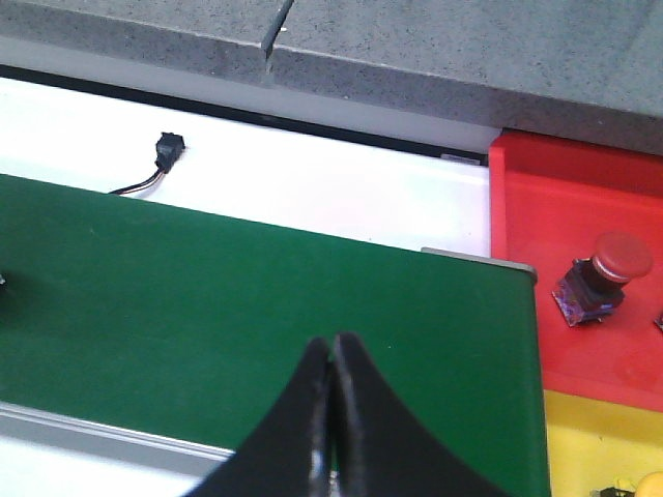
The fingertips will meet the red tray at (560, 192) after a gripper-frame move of 218 mm right, 59 mm down and 366 mm forward.
